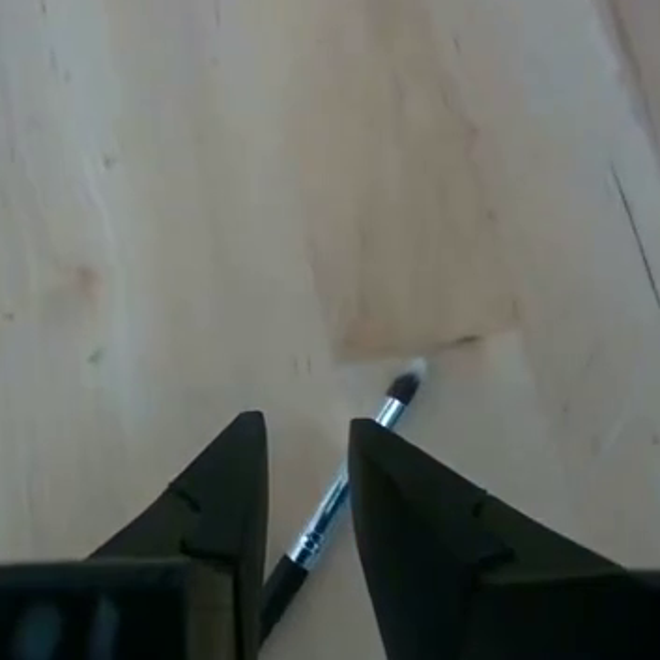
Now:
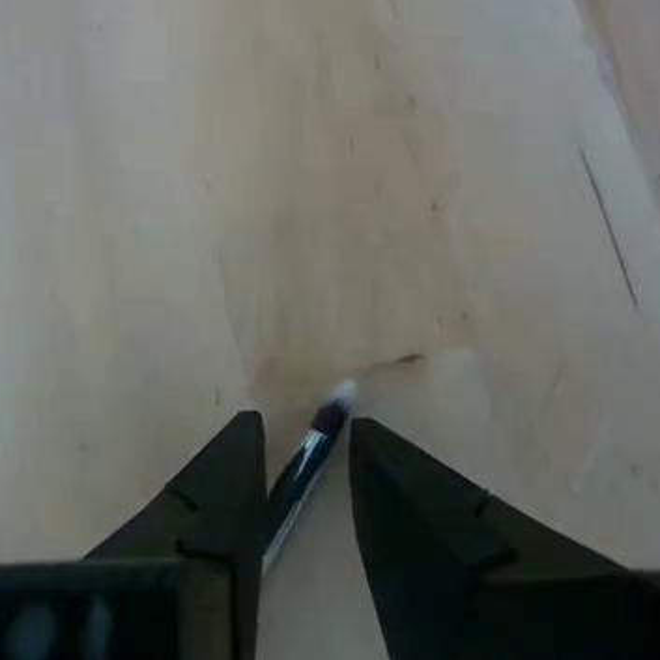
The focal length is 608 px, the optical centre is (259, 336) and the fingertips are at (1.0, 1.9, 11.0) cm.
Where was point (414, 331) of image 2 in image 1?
[473, 318]
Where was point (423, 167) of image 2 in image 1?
[480, 182]
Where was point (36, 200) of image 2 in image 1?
[164, 198]
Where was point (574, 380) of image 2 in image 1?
[605, 363]
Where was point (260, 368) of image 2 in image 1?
[343, 345]
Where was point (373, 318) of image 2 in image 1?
[439, 305]
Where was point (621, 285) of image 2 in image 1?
[647, 289]
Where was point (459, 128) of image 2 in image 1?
[510, 151]
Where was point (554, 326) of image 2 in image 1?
[589, 319]
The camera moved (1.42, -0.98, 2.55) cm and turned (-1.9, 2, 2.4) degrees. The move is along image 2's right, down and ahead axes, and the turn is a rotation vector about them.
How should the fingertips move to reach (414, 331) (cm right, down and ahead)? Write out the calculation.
In image 1: (473, 318)
Lens distortion: small
Without the rotation = (473, 318) rotated by (1.9, -2, -2.4) degrees = (448, 290)
Shift in y = 290 − 331 = -41 px
Pixels from centre = 290 − 336 = -46 px
Depth = (focal length × move down − pixels from centre × move ahead) / shift = (608 × (-0.98) − (-46) × 2.55) / (-41) = (-595.84 − (-117.3)) / (-41) = -478.54 / (-41) = 11.7 cm
Right of the camera = (x − centre x) × depth / focal length = (414 − 259) × 11.7 / 608 = 3.0 cm
Down from the camera = (y − centre y) × depth / focal length = (331 − 336) × 11.7 / 608 = -0.1 cm
From the fingertips = (right, down, depth) − fingertips = (3.0, -0.1, 11.7) − (1.0, 1.9, 11.0) = (2.0, -2.0, 0.7) cm
Between the fingers? maybe
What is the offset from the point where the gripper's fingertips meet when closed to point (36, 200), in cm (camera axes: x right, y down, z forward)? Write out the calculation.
In image 1: (164, 198)
Lens distortion: small
Without the rotation = (164, 198) rotated by (1.9, -2, -2.4) degrees = (135, 180)
Shift in x = 135 − 36 = 99 px
Pixels from centre = 135 − 259 = -124 px
Depth = (focal length × move right − pixels from centre × move ahead) / shift = (608 × 1.42 − (-124) × 2.55) / 99 = (863.36 − (-316.2)) / 99 = 1179.56 / 99 = 11.9 cm
Right of the camera = (x − centre x) × depth / focal length = (36 − 259) × 11.9 / 608 = -4.4 cm
Down from the camera = (y − centre y) × depth / focal length = (200 − 336) × 11.9 / 608 = -2.7 cm
From the fingertips = (right, down, depth) − fingertips = (-4.4, -2.7, 11.9) − (1.0, 1.9, 11.0) = (-5.4, -4.6, 0.9) cm
Between the fingers? no
